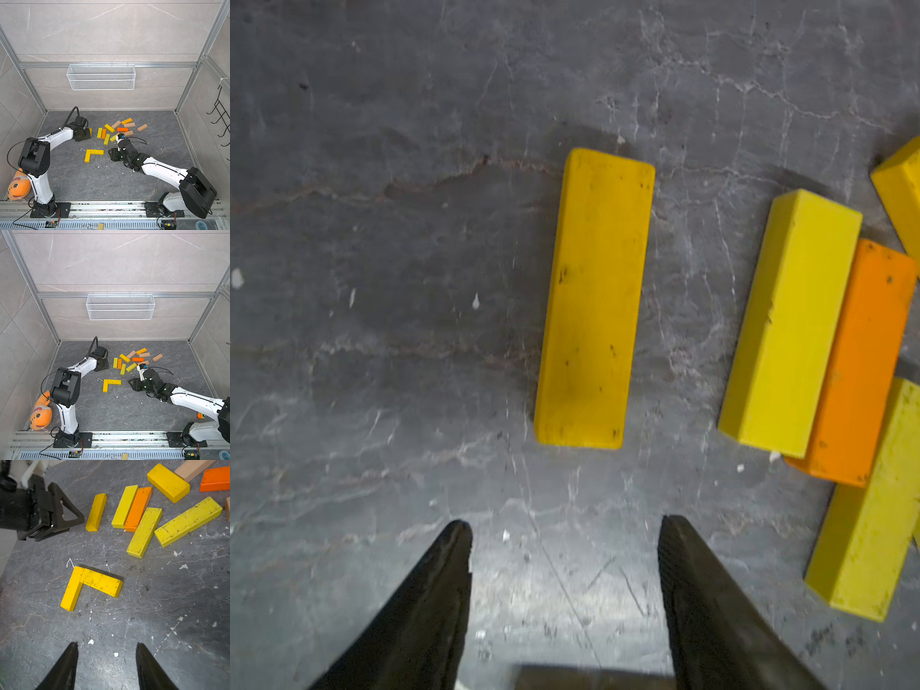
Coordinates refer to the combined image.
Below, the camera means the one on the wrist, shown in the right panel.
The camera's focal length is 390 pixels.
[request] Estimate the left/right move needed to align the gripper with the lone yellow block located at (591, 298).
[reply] 0.3in to the right.
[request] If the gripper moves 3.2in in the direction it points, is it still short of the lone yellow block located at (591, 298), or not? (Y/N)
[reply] N
